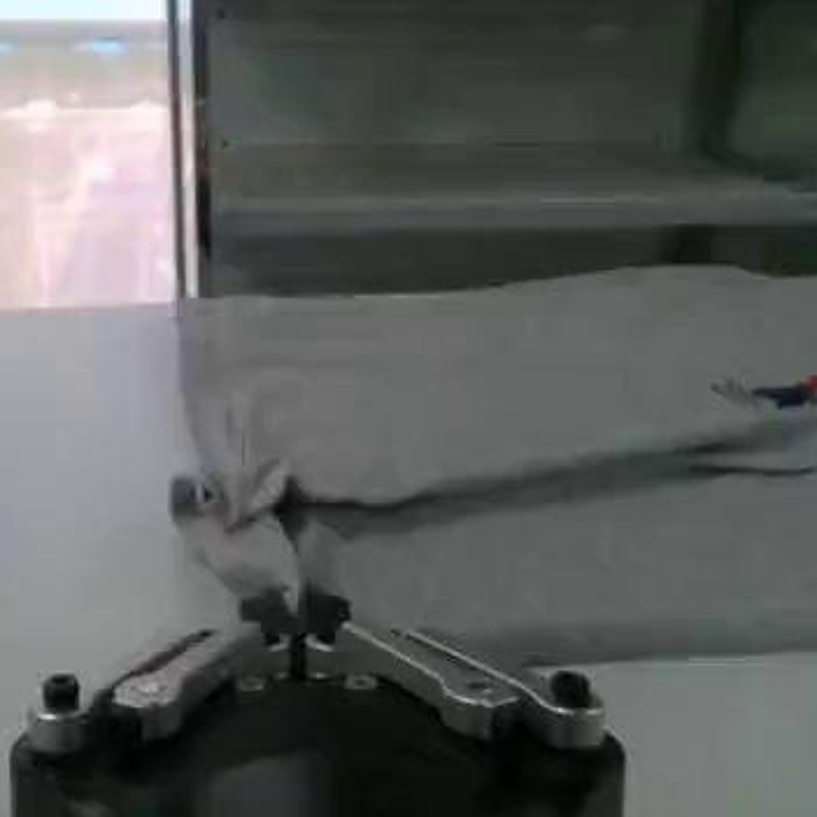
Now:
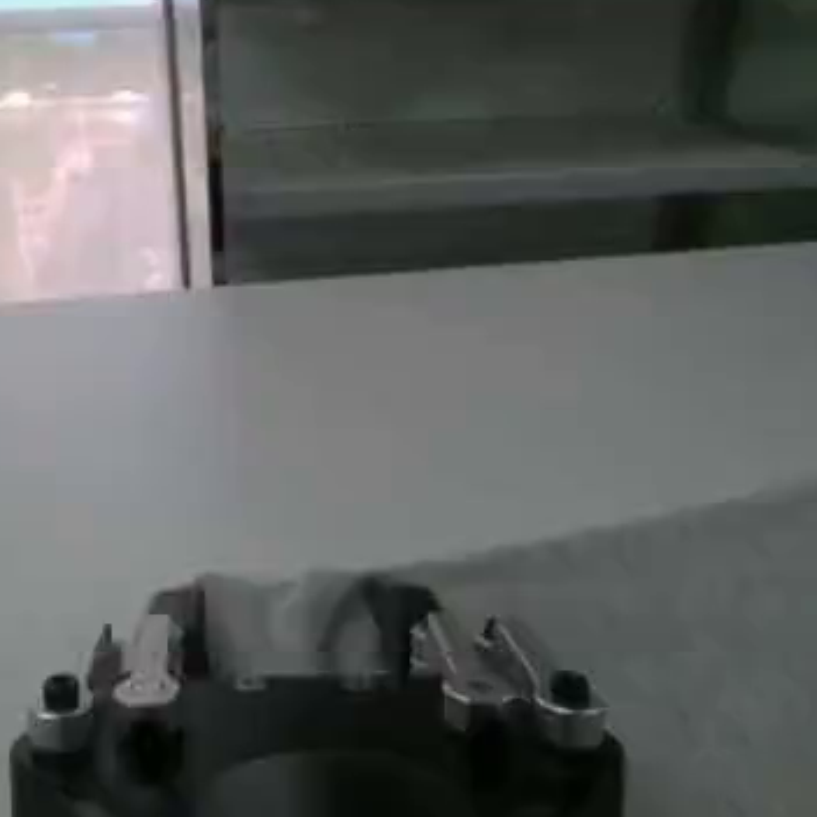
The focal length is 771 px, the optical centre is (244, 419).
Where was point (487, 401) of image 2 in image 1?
[423, 431]
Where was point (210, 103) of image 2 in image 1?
[200, 118]
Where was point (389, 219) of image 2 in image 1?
[389, 241]
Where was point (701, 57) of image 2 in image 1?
[708, 90]
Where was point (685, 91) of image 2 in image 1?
[691, 124]
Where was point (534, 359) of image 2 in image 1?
[480, 389]
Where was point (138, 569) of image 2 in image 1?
[30, 589]
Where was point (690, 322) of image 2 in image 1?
[648, 357]
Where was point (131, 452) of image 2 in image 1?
[51, 468]
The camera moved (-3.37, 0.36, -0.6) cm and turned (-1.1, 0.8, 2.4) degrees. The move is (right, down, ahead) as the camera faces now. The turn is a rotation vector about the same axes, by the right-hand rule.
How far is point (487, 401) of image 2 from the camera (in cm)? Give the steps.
In image 1: (423, 431)
Lens distortion: small
Without the rotation = (423, 431) rotated by (1.1, -0.8, -2.4) degrees = (412, 409)
Shift in x = 412 - 487 = -75 px
Pixels from centre = 412 - 244 = 168 px
Depth = (focal length * move right - pixels from centre * move ahead) / shift = (771 * (-3.37) - 168 * (-0.6)) / (-75) = (-2598.27 - (-100.8)) / (-75) = -2497.47 / (-75) = 33.3 cm
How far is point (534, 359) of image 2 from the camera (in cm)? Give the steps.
In image 1: (480, 389)
Lens distortion: small
Without the rotation = (480, 389) rotated by (1.1, -0.8, -2.4) degrees = (467, 365)
Shift in x = 467 - 534 = -67 px
Pixels from centre = 467 - 244 = 223 px
Depth = (focal length * move right - pixels from centre * move ahead) / shift = (771 * (-3.37) - 223 * (-0.6)) / (-67) = (-2598.27 - (-133.8)) / (-67) = -2464.47 / (-67) = 36.8 cm
